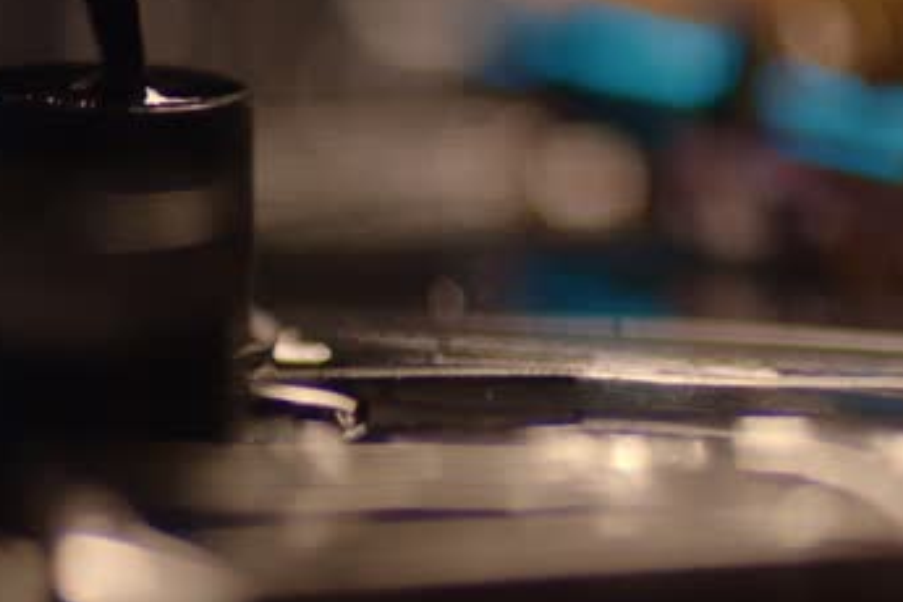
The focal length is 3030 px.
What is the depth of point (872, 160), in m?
0.160
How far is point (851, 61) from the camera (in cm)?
17.3
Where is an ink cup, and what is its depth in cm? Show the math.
Location: (87, 260)
Edge pixels: (37, 443), (150, 69)
Size in pixels = √((150 − 37)² + (443 − 69)²) = 391 px
Real size ≈ 1.5 cm
Distance = focal length × real size ÷ size in pixels = 3030 × 1.5 ÷ 391 = 11.6 cm
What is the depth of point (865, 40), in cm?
17.4
